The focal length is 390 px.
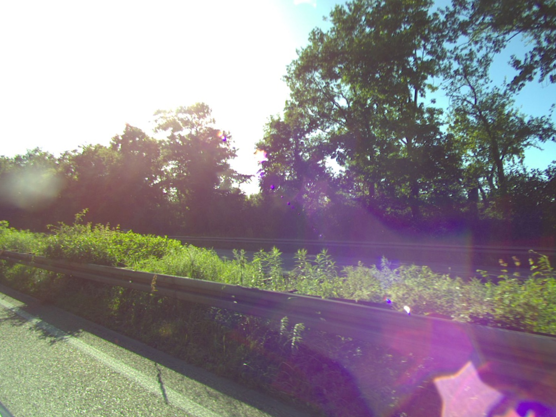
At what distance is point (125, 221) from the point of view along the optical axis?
1767 inches

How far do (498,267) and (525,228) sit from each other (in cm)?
433

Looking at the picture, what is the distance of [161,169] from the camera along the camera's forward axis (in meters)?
42.4

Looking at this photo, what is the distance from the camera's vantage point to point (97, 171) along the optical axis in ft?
169

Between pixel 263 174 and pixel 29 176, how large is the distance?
165 ft

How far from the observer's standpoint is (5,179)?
72.6m

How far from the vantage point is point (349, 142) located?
1970cm

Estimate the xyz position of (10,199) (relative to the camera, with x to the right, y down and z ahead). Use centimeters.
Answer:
(-4810, -157, 7325)

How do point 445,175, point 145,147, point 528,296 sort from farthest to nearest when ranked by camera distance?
point 145,147 → point 445,175 → point 528,296

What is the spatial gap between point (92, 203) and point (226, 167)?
19619 mm

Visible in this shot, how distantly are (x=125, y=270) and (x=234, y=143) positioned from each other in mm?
36517

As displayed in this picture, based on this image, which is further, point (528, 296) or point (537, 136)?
point (537, 136)

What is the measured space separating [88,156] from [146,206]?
2060cm

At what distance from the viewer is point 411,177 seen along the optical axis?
20.4 metres

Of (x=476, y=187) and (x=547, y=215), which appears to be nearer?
(x=547, y=215)

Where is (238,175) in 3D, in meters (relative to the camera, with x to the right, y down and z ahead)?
(-3.73, -3.00, 37.41)

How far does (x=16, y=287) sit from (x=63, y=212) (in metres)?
50.5

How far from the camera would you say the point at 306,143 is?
30587 millimetres

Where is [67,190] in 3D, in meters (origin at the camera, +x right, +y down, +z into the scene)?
(-29.10, -2.45, 55.77)

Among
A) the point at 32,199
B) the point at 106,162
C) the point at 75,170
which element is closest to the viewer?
the point at 106,162

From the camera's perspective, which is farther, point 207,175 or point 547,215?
point 207,175

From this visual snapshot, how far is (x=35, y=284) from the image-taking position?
923cm

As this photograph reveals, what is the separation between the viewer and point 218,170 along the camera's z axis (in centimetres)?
3588
